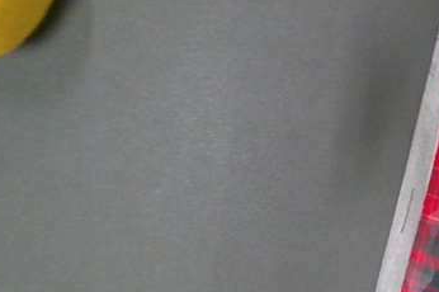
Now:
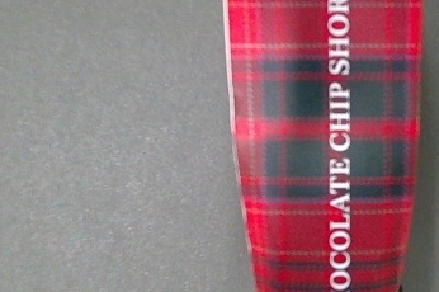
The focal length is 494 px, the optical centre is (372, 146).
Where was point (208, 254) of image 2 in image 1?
[316, 175]
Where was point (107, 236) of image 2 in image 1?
[248, 151]
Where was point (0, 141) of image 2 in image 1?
[187, 73]
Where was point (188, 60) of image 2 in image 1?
[322, 30]
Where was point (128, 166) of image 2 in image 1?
[270, 103]
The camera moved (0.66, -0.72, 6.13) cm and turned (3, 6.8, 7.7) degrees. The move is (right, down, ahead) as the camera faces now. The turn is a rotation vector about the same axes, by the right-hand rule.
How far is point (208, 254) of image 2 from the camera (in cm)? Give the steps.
Match in image 1: (316, 175)
Lens distortion: small
Corrected for the turn = (316, 175) rotated by (-3, -6.8, -7.7) degrees = (262, 213)
Disparity in x = 262 - 208 = 54 px
Pixels from centre = 262 - 372 = -110 px
Depth = (focal length · move right - pixels from centre · move ahead) / disparity = (494 · 0.66 - (-110) · 6.13) / 54 = (326.04 - (-674.3)) / 54 = 1000.34 / 54 = 18.5 cm
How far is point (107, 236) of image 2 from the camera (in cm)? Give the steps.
Match in image 1: (248, 151)
Lens distortion: small
Corrected for the turn = (248, 151) rotated by (-3, -6.8, -7.7) degrees = (187, 199)
Disparity in x = 187 - 107 = 80 px
Pixels from centre = 187 - 372 = -185 px
Depth = (focal length · move right - pixels from centre · move ahead) / disparity = (494 · 0.66 - (-185) · 6.13) / 80 = (326.04 - (-1134.05)) / 80 = 1460.09 / 80 = 18.3 cm
